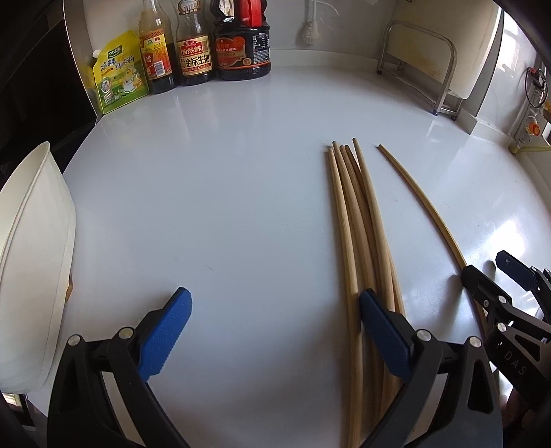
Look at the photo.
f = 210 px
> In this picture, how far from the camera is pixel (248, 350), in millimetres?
around 101 millimetres
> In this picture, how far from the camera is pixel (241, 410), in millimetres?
around 82 millimetres
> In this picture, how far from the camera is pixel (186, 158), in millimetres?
around 184 millimetres
